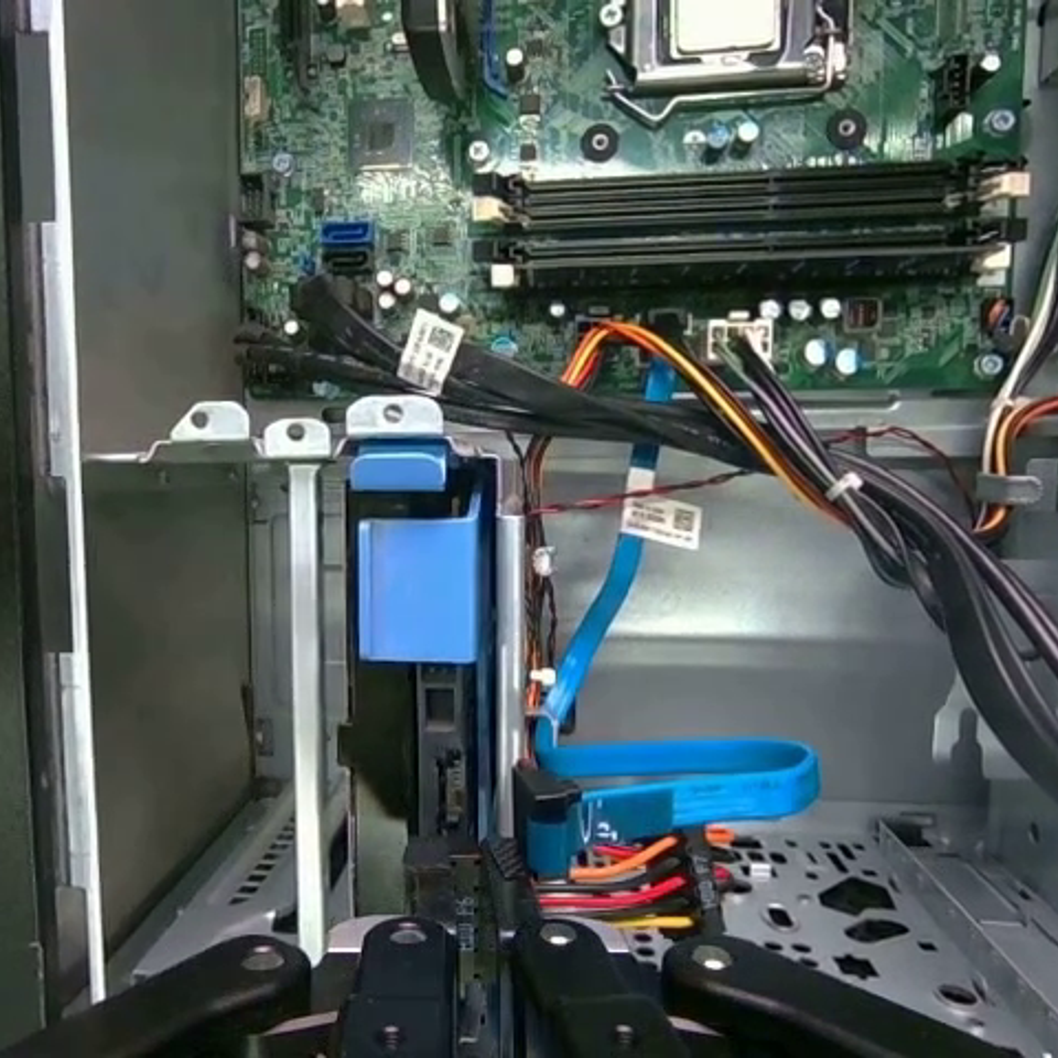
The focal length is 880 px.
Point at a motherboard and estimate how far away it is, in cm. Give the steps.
Location: (792, 175)
Endpoints: (243, 196), (1023, 196)
Size in pixels = 1023 − 243 = 780 px
Real size ≈ 23.8 cm
Distance from the camera = focal length × real size / size in pixels = 880 × 23.8 / 780 = 26.9 cm
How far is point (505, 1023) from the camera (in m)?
0.117
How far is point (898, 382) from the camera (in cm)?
27.5
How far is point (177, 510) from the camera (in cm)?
25.0
